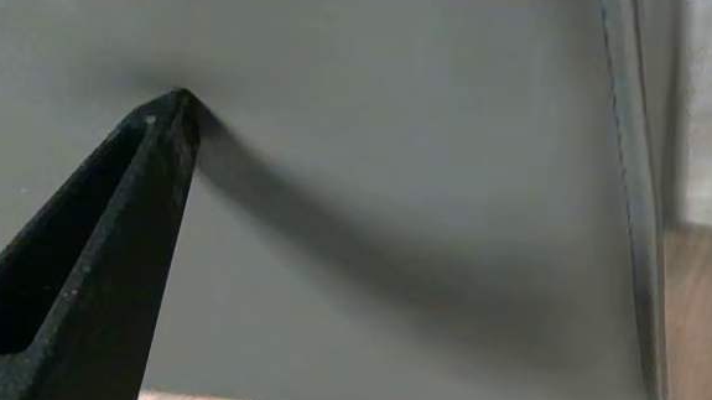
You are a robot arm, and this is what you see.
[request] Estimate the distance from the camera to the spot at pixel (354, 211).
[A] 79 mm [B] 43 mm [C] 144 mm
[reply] C
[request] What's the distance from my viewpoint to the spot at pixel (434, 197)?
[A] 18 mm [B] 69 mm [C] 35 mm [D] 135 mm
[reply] D
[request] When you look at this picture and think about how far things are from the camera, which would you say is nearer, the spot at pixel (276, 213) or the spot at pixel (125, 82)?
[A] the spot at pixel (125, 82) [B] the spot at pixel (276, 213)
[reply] A
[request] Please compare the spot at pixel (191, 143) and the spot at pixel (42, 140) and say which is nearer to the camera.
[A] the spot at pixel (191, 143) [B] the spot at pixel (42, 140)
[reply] A
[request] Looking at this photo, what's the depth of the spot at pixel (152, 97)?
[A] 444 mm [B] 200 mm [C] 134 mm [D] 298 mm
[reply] C
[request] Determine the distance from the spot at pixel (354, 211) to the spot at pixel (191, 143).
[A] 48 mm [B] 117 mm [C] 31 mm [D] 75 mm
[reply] C
